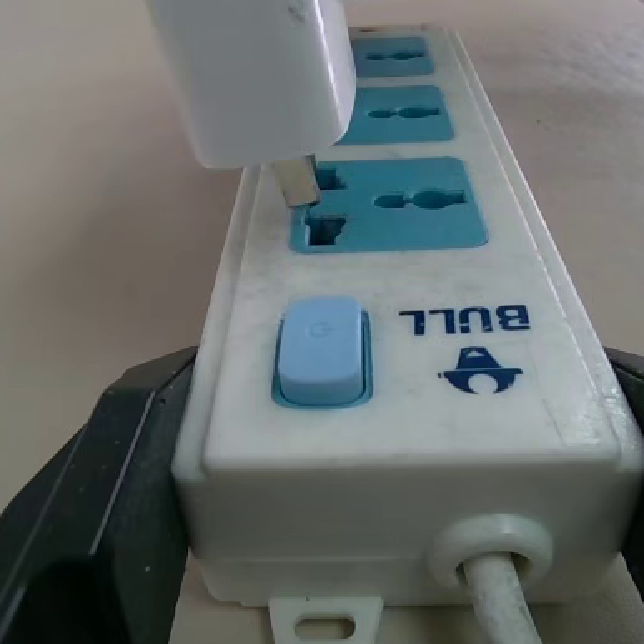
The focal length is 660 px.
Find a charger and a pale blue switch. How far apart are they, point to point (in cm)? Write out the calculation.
Charger: pixel (242, 29), depth: about 8.5 cm
Pale blue switch: pixel (323, 350), depth: about 8.8 cm
Offset in the image plane: about 4.3 cm
Depth offset = 8.8 - 8.5 = 0.3 cm
Straight-line distance = sqrt(offset in the image plane^2 + depth offset^2) = sqrt(4.3^2 + 0.3^2) = 4.3 cm
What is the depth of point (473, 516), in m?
0.082
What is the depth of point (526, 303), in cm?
9.9
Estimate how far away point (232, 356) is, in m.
0.092
